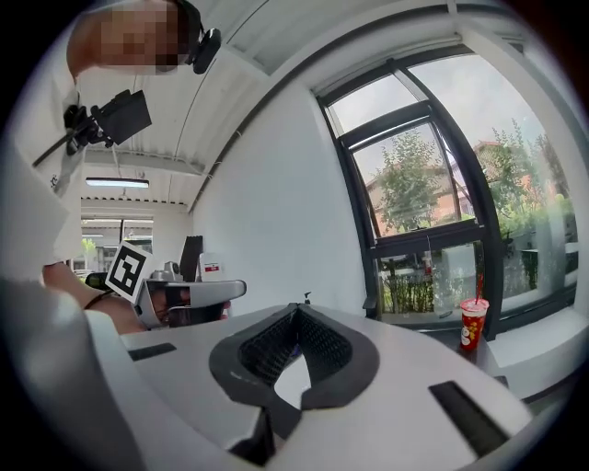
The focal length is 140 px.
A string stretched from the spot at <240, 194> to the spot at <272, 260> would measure 84 cm.
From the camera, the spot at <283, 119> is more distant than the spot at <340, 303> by 30 cm.
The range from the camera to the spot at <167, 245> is 272 cm.
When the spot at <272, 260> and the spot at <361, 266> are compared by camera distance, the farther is the spot at <272, 260>.
